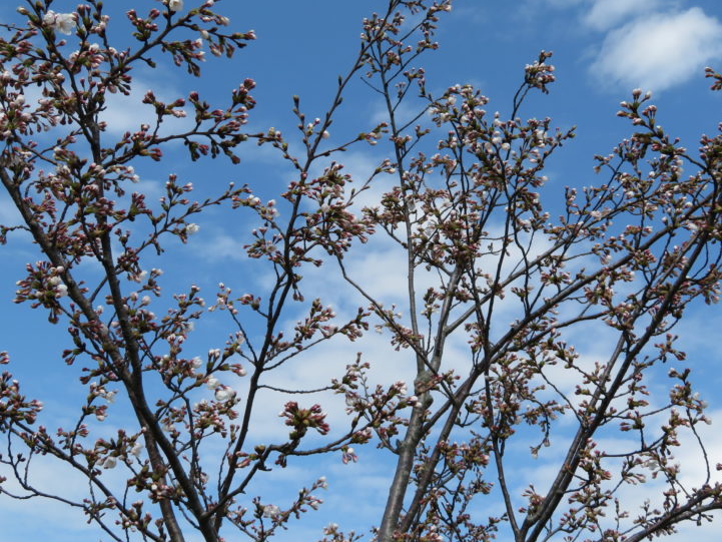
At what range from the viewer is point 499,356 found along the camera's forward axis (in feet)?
26.6

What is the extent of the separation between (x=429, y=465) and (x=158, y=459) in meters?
2.95

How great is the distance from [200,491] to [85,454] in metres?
0.85

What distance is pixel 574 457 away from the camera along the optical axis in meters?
6.76

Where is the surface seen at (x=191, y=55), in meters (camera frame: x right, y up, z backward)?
(-1.02, 1.29, -4.81)

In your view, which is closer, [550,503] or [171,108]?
[171,108]

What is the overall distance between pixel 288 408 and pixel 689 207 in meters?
4.60

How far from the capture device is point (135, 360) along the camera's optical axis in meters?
5.08

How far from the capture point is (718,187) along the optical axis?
662cm

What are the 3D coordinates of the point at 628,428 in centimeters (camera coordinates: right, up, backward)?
(233, -137, -698)

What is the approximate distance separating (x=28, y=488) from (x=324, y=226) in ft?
9.24

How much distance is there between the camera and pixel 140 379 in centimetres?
512

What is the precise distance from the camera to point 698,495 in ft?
21.5

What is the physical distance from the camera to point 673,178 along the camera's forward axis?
864 cm

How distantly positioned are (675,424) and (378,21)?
5.68 m

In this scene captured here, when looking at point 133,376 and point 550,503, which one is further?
point 550,503

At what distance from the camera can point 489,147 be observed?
781cm

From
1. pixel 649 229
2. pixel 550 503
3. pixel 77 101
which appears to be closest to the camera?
pixel 77 101

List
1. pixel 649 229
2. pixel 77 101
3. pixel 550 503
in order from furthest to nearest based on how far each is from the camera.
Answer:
1. pixel 649 229
2. pixel 550 503
3. pixel 77 101

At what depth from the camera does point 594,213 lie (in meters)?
9.06

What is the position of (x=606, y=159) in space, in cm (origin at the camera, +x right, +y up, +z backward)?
(278, 126, -905)

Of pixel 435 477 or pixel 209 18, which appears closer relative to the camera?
pixel 209 18

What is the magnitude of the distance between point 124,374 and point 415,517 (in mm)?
3829
